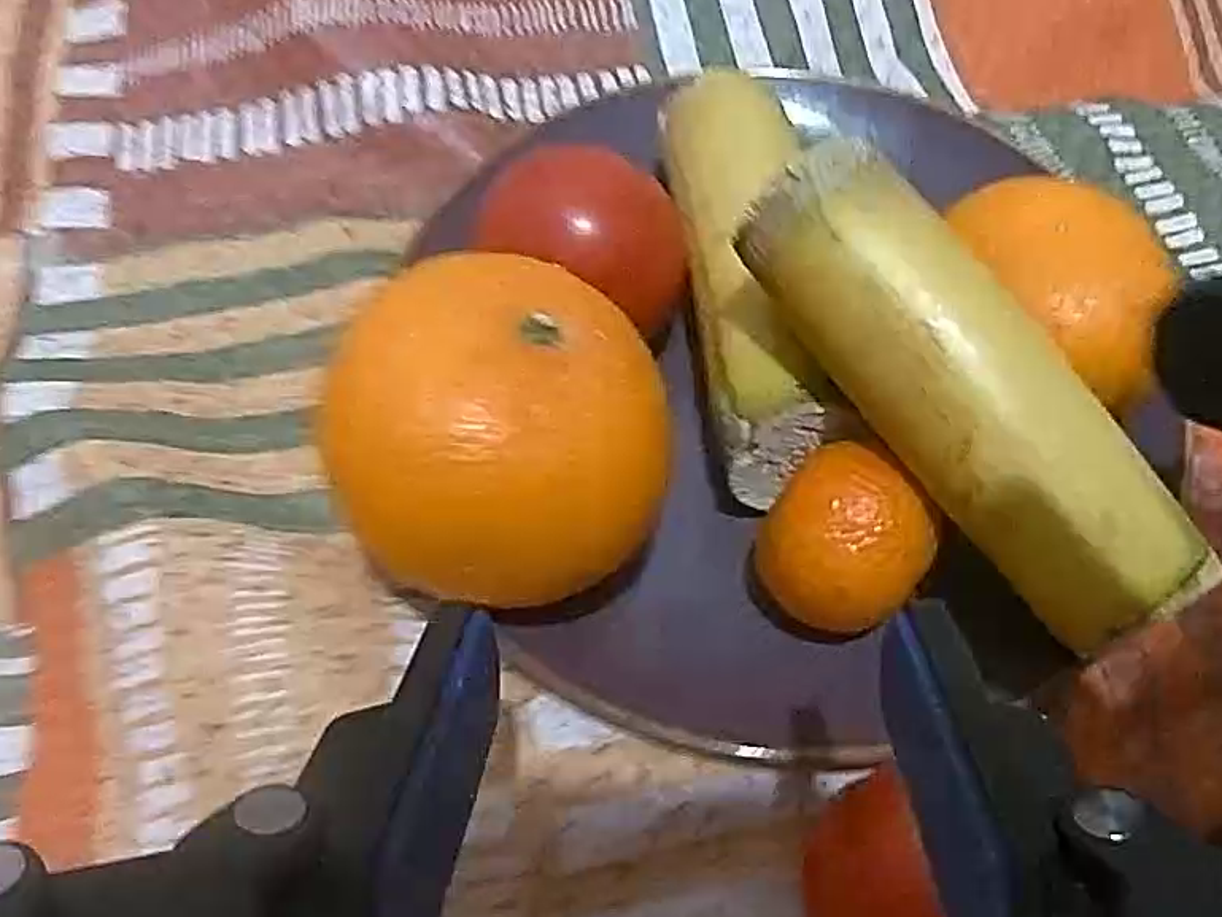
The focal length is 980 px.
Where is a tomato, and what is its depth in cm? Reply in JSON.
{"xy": [583, 231], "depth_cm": 20.4}
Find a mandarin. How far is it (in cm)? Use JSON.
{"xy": [841, 537], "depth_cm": 17.8}
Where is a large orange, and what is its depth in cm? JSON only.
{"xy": [496, 426], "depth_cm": 15.7}
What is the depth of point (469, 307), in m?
0.164
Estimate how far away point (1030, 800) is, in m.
0.080
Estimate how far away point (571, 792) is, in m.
0.163
